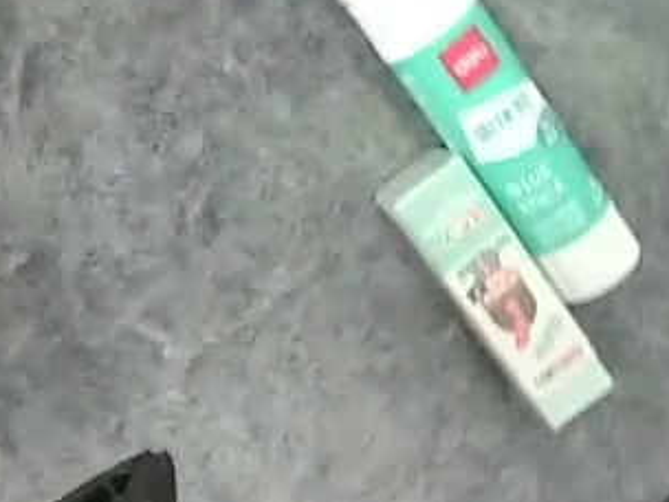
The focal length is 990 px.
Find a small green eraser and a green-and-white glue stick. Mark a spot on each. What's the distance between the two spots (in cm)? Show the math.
Small green eraser: pixel (496, 287), depth ≈ 18.9 cm
Green-and-white glue stick: pixel (485, 93), depth ≈ 17.8 cm
Offset across the image ≈ 3.5 cm
Depth offset = 18.9 - 17.8 = 1.1 cm
Total distance = √(offset across the image² + depth offset²) = √(3.5² + 1.1²) = 3.7 cm
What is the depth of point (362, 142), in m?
0.194
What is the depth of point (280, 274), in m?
0.198
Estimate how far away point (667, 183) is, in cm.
20.5
